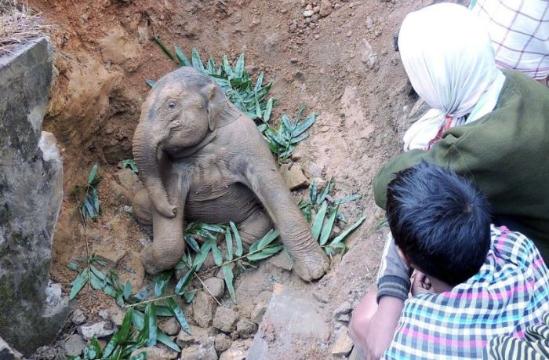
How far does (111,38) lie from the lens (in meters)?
5.25

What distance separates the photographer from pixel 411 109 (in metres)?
4.48

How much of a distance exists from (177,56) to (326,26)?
1438 mm

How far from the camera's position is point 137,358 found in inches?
159

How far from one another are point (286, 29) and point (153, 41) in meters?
1.27

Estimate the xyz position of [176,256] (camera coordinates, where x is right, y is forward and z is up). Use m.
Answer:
(-0.76, 4.73, -0.59)

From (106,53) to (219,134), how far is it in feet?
4.22

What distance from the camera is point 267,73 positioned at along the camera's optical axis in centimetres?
581

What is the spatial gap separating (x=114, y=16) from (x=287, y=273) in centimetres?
274

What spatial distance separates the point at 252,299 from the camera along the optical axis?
15.1 feet

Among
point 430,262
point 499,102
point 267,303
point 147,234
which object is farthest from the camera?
point 147,234

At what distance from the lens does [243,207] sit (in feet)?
16.7

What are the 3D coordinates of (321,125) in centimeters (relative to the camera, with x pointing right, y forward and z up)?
(41, 528, 47)

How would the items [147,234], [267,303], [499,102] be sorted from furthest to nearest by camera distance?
1. [147,234]
2. [267,303]
3. [499,102]

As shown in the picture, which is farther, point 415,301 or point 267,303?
point 267,303

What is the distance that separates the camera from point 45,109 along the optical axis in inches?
150

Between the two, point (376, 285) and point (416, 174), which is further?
point (376, 285)

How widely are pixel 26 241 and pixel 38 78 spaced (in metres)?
1.02

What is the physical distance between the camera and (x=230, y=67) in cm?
589

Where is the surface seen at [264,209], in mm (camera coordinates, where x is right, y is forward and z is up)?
(-82, 5074, -249)

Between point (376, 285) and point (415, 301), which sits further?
point (376, 285)

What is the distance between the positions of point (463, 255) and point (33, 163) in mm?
2721

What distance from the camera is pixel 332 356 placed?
3545 mm
